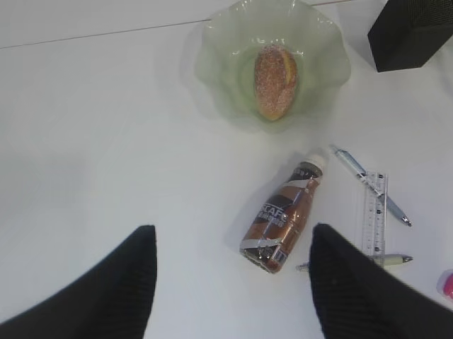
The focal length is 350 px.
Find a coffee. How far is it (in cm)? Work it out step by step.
Position in the image: (283, 215)
Opposite edges: (268, 199), (307, 221)
Apparent span = √((307 - 268)² + (221 - 199)²) = 45 px
True span ≈ 5.7 cm
Distance from the camera = focal length × true span / apparent span = 350 × 5.7 / 45 = 44.3 cm
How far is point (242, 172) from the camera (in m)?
0.50
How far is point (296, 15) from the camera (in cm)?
53.4
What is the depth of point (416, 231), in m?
0.47
